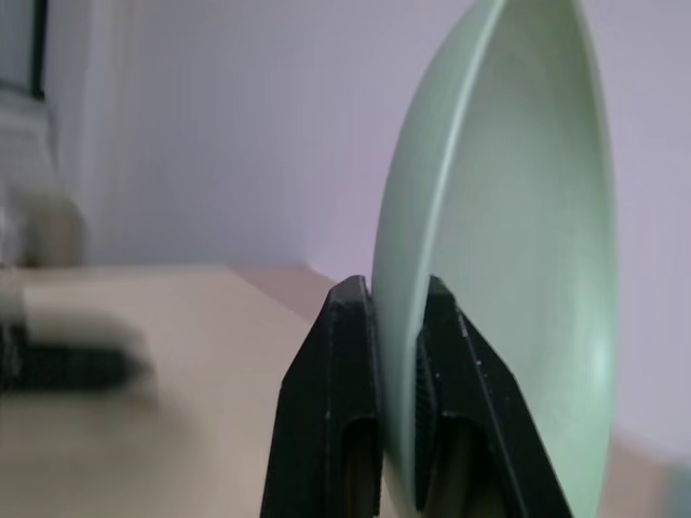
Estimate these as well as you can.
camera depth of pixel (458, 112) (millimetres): 65
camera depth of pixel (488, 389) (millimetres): 61
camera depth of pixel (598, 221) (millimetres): 183
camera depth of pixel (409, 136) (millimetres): 74
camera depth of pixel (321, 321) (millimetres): 70
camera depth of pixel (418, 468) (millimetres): 63
